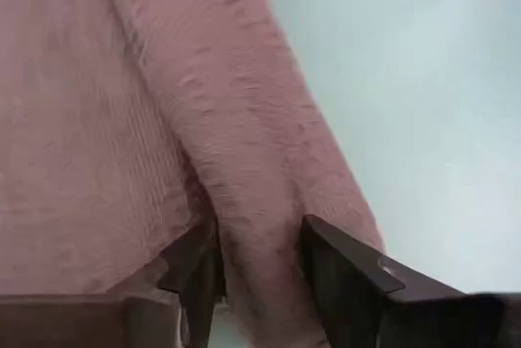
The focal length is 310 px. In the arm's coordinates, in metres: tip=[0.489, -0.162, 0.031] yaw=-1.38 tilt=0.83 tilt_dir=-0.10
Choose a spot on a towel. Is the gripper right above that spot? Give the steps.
Towel: pixel (257, 241)
Going straight down, the gripper lands at: (260, 232)
Error right in the image ~ -0.001 m
Error up in the image ~ -0.003 m
Image right, in the arm's axes = (cos(yaw), sin(yaw)) = (cos(-1.38), sin(-1.38)) = (0.190, -0.982)
Image up, in the arm's axes = (-sin(yaw), cos(yaw)) = (0.982, 0.190)
Move = error right * image right + error up * image up = -0.001 * (0.190, -0.982) + (-0.003) * (0.982, 0.190) = (-0.003, 0.000) m
New position = tip + move = (0.489, -0.162) + (-0.003, 0.000) = (0.486, -0.162) m
Distance to move = sqrt((-0.003)**2 + 0.000**2) = 0.003 m
Lined up (within 0.02 m)? 0.003 < 0.02, so yes
